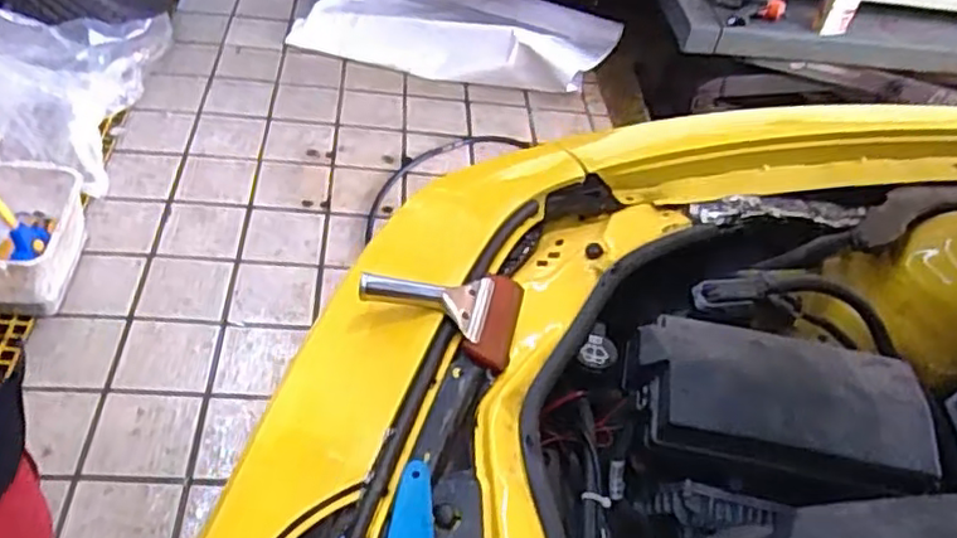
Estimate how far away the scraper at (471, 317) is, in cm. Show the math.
Endpoints: (360, 276), (508, 361)
Physical size: about 17.7 cm
Size in pixels = sqrt((508 - 360)^2 + (361 - 276)^2) = 171 px
Focal length: about 770 px
Distance from the camera = focal length * physical size / size in pixels = 770 * 17.7 / 171 = 79.7 cm
